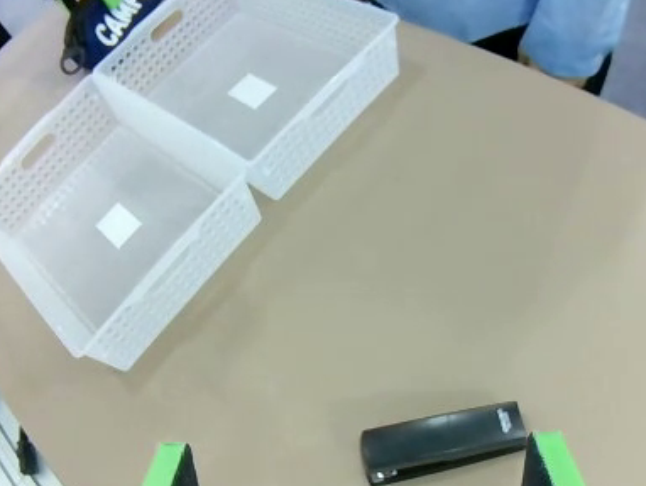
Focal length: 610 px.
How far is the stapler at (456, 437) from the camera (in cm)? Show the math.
True span ~ 11.3 cm
Opposite edges: (363, 460), (522, 422)
Span in pixels = sqrt((522 - 363)**2 + (460 - 422)**2) = 163 px
Distance = focal length * true span / span in pixels = 610 * 11.3 / 163 = 42.3 cm
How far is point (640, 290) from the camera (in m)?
0.455
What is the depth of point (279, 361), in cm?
50.3
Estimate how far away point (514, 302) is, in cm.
47.8
